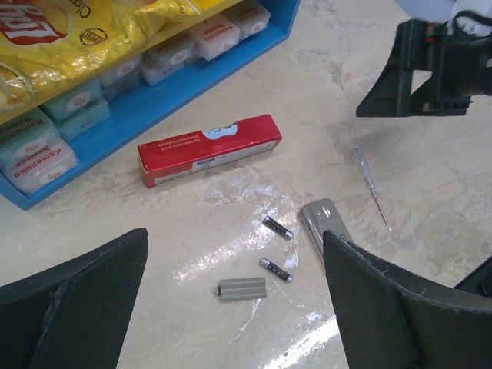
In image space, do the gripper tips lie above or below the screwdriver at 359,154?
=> below
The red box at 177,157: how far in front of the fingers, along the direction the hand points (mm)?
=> 188
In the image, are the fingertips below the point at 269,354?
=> no
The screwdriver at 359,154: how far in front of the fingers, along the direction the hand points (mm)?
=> 273
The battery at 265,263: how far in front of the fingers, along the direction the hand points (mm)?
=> 96
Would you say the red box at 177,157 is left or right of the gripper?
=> left
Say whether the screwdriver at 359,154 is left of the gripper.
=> no
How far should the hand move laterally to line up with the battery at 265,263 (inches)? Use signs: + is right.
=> +1.1
